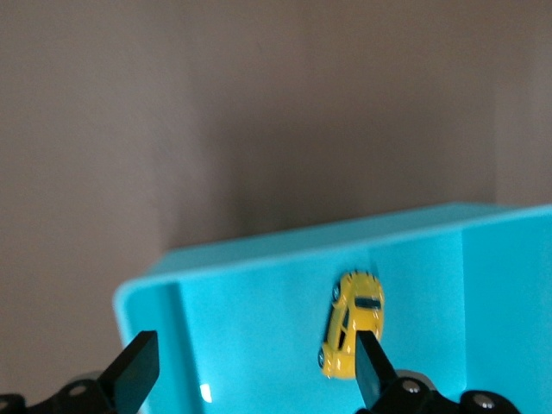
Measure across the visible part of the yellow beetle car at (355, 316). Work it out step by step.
Physical span ≈ 9.6 cm
Edges: (342, 377), (365, 273)
Apparent span = √((365 − 342)² + (377 − 273)²) = 107 px
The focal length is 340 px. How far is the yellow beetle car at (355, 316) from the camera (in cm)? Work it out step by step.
Distance from the camera = focal length × physical span ÷ apparent span = 340 × 9.6 ÷ 107 = 30.5 cm
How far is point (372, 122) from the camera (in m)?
0.31
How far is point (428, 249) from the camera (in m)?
0.34
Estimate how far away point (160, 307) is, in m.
0.26
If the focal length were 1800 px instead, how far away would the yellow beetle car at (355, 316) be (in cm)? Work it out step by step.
Distance from the camera = focal length × physical span ÷ apparent span = 1800 × 9.6 ÷ 107 = 161.5 cm
